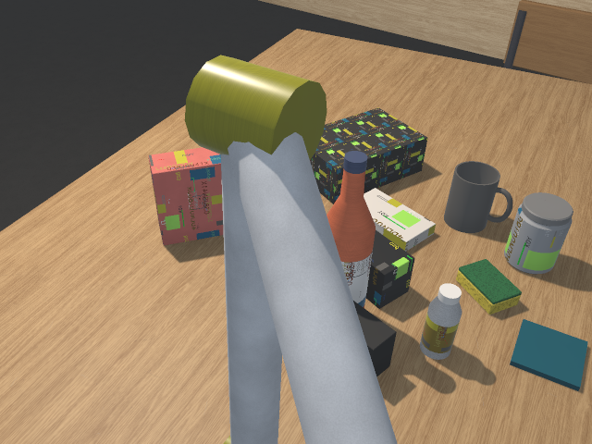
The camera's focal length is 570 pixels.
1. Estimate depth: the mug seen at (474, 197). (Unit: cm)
106.3
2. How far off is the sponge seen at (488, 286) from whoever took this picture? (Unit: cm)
95.8
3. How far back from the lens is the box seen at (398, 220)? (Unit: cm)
109.8
